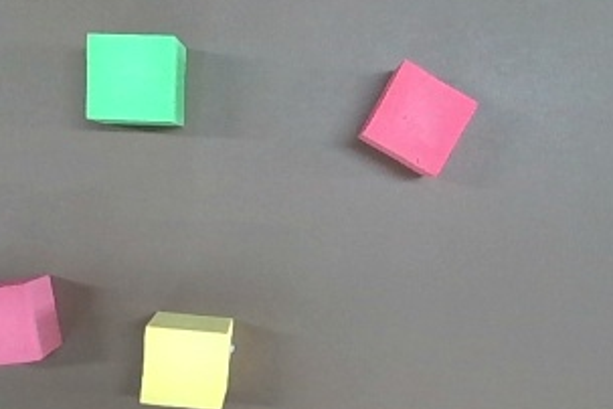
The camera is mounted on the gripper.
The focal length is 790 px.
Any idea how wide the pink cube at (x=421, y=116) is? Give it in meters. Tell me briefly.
It's about 0.06 meters across.
